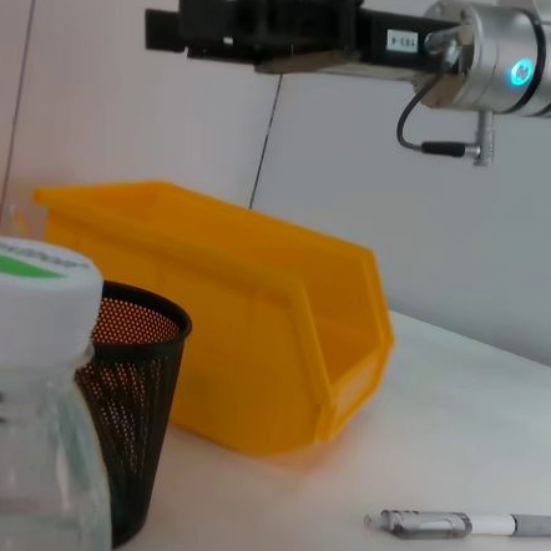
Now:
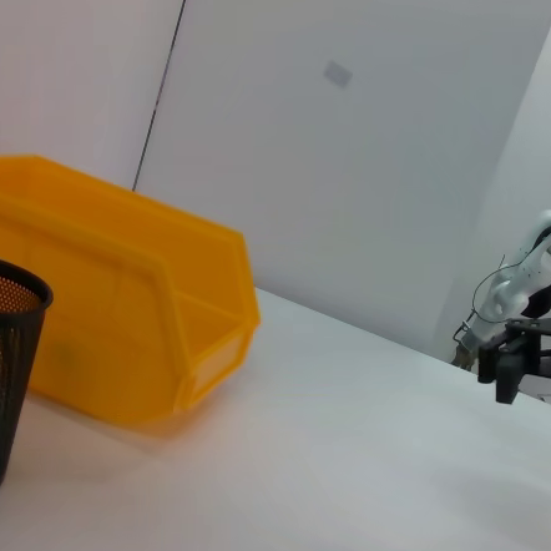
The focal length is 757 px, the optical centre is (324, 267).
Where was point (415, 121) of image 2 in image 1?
[544, 122]
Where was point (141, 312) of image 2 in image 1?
[277, 337]
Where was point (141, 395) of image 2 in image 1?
[279, 426]
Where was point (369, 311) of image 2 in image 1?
[500, 327]
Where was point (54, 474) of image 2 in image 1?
[196, 512]
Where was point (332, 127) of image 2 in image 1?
[452, 134]
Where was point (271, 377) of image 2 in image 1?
[406, 401]
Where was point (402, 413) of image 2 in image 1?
out of view
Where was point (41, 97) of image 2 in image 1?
[162, 123]
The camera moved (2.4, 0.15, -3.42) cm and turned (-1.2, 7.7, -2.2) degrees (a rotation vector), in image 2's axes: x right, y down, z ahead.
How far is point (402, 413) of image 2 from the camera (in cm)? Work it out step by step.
Match in image 1: out of view, so can't triangulate
Estimated depth ≈ 65.3 cm
